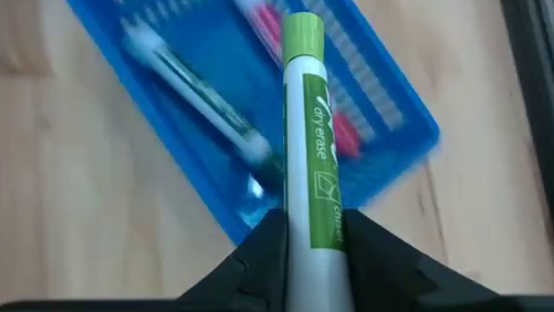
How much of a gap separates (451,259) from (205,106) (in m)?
0.18

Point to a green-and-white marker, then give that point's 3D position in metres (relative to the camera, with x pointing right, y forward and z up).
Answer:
(196, 91), at (-0.042, 0.189, 0.034)

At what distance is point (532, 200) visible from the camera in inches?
10.02

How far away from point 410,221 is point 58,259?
201 mm

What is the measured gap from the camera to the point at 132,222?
0.19 meters

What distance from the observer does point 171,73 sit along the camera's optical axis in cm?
18.5

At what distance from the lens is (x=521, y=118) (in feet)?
0.87

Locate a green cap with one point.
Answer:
(303, 39)

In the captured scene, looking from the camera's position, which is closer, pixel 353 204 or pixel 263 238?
pixel 263 238

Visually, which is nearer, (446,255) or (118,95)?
(118,95)

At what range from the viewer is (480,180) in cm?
24.7

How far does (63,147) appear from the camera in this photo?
186mm

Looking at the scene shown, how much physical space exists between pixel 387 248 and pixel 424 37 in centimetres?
22.5

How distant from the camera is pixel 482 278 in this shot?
23.3 centimetres

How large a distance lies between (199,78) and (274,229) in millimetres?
125

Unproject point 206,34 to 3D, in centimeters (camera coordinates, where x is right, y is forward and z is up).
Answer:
(-4.2, 21.5, 7.2)

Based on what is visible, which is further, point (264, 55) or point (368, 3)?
point (368, 3)

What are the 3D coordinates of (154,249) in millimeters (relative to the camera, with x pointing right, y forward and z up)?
(-64, 188, -49)

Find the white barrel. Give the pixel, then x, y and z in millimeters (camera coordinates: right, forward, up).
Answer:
(314, 252), at (9, 86, -23)

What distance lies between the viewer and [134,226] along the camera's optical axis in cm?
18.8
